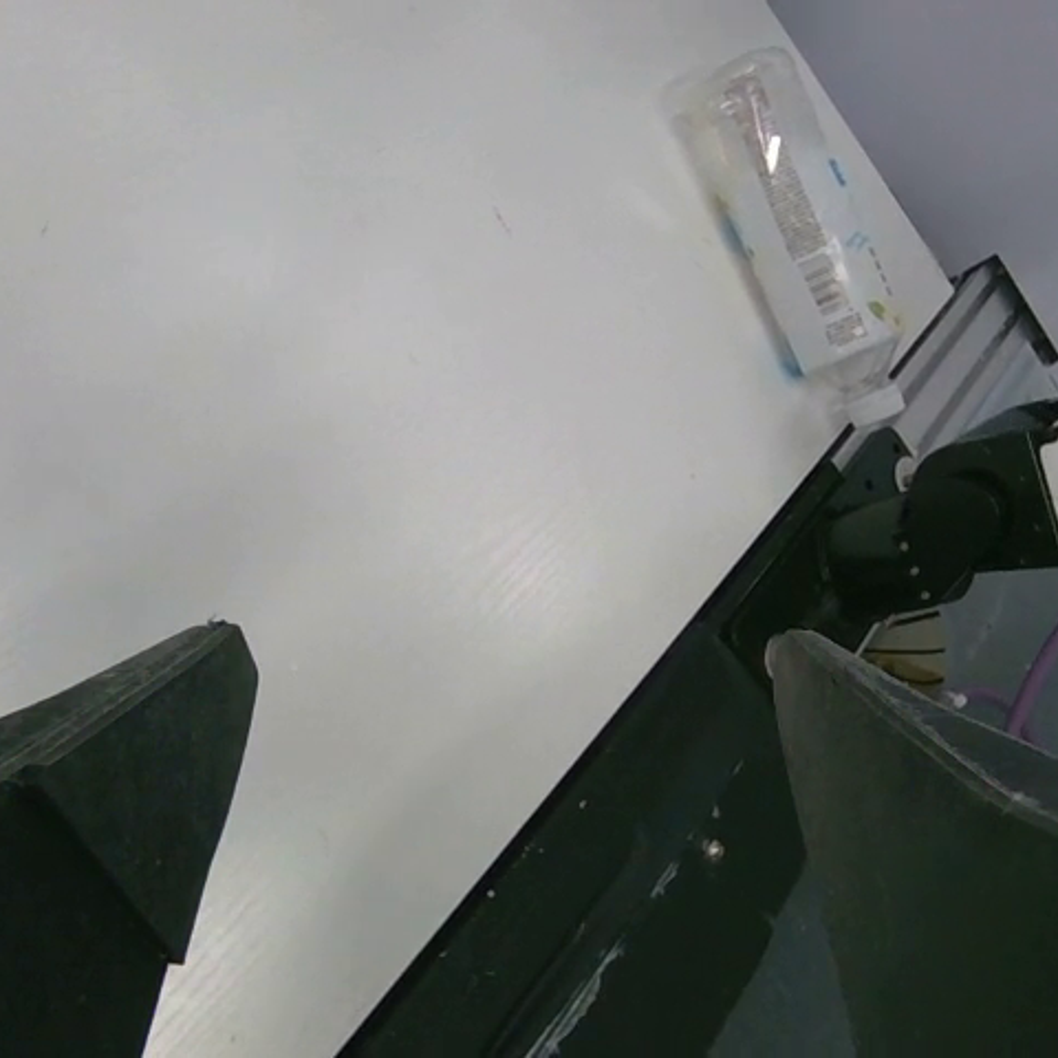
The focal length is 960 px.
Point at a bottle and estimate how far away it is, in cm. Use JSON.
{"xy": [750, 120], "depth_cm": 51.1}
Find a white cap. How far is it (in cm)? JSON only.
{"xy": [873, 406], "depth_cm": 53.2}
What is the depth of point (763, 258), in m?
0.532
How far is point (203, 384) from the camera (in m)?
0.378
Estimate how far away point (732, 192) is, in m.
0.533
